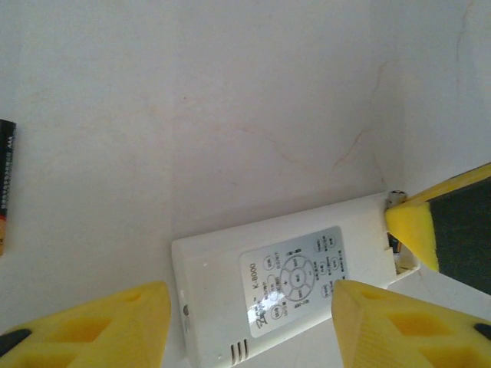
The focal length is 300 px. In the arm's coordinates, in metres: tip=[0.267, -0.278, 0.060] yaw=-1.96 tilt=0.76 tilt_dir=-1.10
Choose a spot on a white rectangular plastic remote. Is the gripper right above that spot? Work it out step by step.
White rectangular plastic remote: pixel (230, 284)
Spot straight below the gripper: (213, 279)
Error right in the picture ≈ 0.007 m
Error up in the picture ≈ -0.002 m
Picture right, in the arm's axes = (cos(yaw), sin(yaw)) = (cos(-1.96), sin(-1.96)) = (-0.379, -0.925)
Picture up, in the arm's axes = (-sin(yaw), cos(yaw)) = (0.925, -0.379)
Move = error right * picture right + error up * picture up = 0.007 * (-0.379, -0.925) + (-0.002) * (0.925, -0.379) = (-0.005, -0.006) m
New position = tip + move = (0.267, -0.278) + (-0.005, -0.006) = (0.262, -0.284) m
Distance to move = sqrt((-0.005)^2 + (-0.006)^2) = 0.008 m
Lined up (within 0.02 m)? 0.008 < 0.02, so yes
